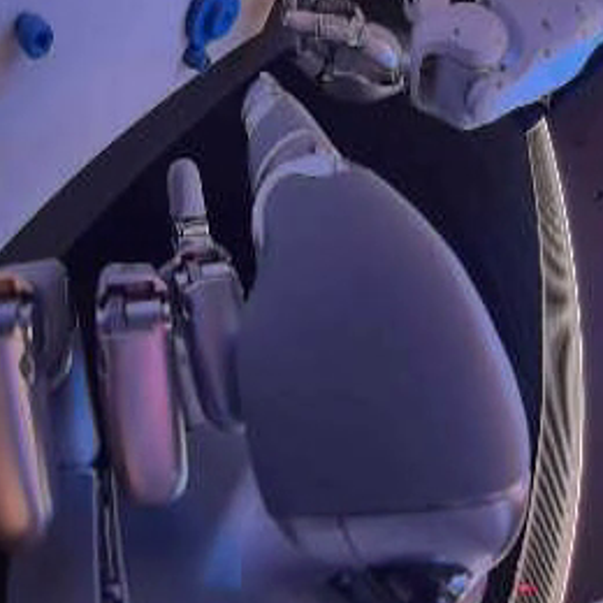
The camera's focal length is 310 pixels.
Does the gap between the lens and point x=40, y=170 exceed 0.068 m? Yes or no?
yes
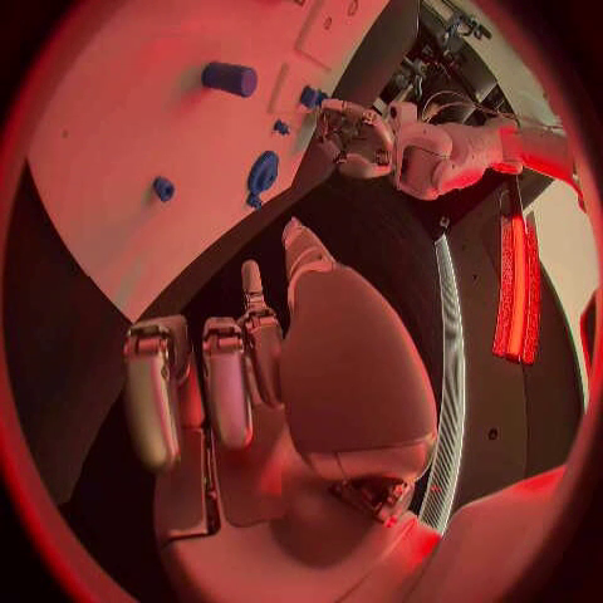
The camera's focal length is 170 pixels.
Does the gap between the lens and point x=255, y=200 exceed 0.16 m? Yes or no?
yes
